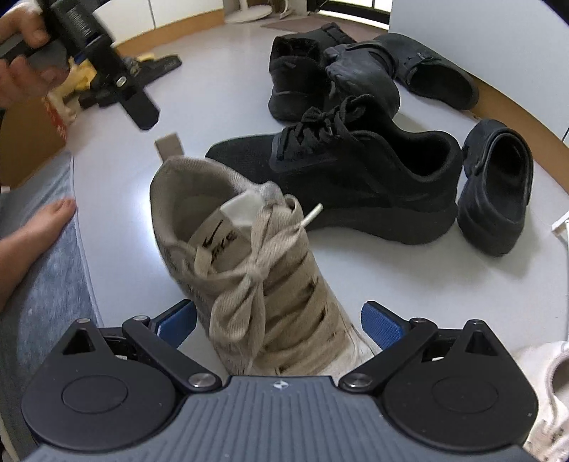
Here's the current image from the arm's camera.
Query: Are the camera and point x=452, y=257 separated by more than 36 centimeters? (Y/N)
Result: N
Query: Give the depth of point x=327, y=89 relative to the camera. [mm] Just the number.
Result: 363
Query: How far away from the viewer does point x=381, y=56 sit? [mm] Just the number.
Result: 319
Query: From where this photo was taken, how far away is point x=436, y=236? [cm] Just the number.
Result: 25.8
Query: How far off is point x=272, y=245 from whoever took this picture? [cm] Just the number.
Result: 12.3
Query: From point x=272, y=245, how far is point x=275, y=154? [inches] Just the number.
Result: 6.2
